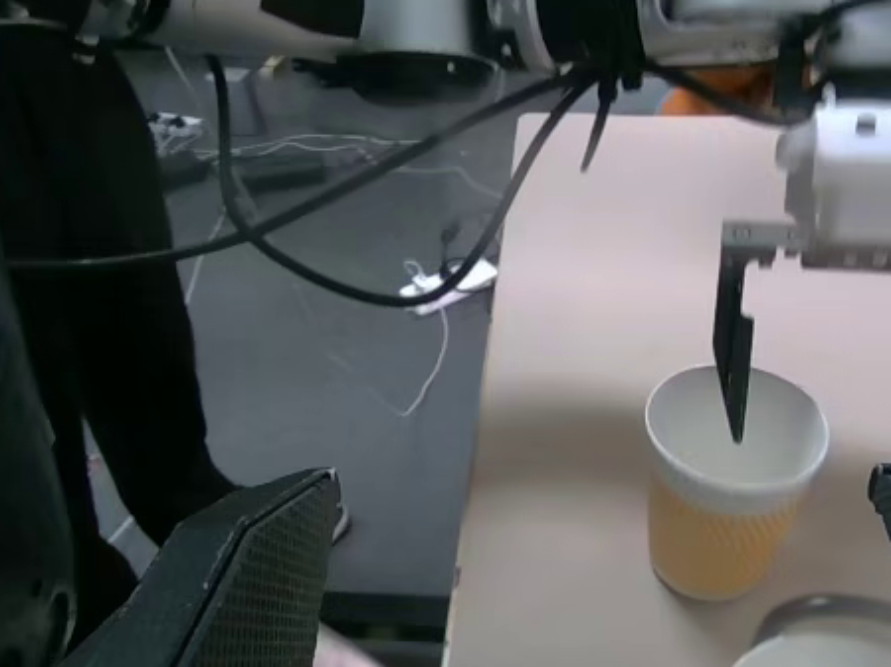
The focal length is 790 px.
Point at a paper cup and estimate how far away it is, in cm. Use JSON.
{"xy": [725, 497], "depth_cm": 28.9}
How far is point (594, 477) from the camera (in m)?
0.40
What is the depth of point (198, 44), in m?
0.29
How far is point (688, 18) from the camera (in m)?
0.27
